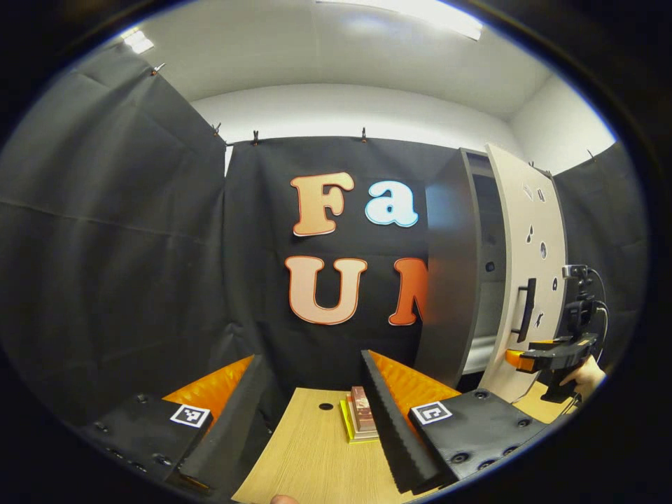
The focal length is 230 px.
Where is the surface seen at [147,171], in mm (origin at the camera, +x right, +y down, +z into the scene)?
(-548, -280, 446)

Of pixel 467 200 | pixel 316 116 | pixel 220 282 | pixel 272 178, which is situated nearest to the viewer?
pixel 467 200

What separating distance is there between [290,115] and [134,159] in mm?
1133

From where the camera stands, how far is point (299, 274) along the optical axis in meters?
0.931

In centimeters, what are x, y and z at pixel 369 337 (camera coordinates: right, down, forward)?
(15.1, 40.4, 87.5)

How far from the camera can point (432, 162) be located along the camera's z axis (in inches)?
40.76

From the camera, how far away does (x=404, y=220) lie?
37.54 inches

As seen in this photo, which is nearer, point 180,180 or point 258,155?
point 180,180

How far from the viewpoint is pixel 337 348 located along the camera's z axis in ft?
2.897

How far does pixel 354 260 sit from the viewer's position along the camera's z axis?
923 millimetres

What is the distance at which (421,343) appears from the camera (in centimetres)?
74.0

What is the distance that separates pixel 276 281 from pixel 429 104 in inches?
72.40

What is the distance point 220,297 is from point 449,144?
1714mm

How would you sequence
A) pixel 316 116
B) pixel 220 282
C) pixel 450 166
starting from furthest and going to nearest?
pixel 316 116 → pixel 220 282 → pixel 450 166

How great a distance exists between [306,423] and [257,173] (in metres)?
1.268

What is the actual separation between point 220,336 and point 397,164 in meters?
1.229

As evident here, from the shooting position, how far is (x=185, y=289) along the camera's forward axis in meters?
0.626

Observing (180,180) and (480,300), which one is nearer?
(180,180)

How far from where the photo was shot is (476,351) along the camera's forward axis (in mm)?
538

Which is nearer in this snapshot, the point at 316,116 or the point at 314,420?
the point at 314,420

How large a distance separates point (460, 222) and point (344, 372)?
0.821 meters

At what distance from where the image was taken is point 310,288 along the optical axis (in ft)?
3.017

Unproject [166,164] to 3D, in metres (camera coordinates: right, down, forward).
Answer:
(-0.551, -0.341, 0.530)
